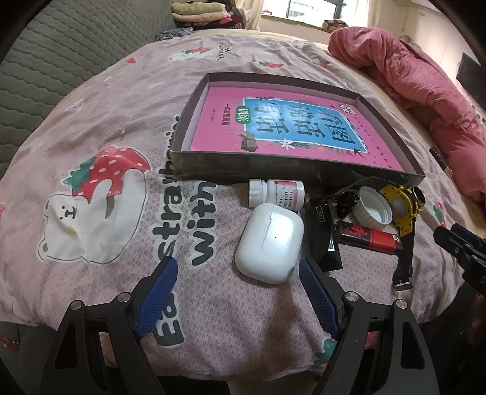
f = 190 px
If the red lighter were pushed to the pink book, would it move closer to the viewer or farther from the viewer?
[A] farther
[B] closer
A
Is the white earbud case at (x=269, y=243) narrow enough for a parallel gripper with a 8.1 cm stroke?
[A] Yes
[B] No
A
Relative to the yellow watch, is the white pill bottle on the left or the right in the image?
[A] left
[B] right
A
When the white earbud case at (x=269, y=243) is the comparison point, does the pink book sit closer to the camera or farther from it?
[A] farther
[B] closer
A
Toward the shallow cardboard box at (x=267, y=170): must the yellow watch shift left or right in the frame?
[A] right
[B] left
B
